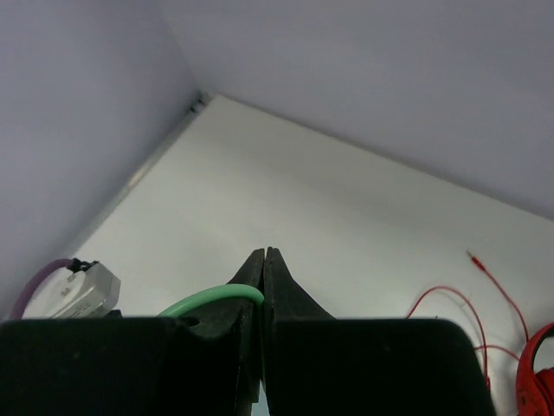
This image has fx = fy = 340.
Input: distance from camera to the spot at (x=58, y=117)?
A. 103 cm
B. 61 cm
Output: B
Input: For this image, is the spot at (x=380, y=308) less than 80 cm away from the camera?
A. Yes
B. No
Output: A
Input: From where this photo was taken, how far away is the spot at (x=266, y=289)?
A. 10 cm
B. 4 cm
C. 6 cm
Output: A
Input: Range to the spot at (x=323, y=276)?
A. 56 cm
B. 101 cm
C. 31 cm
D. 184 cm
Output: A
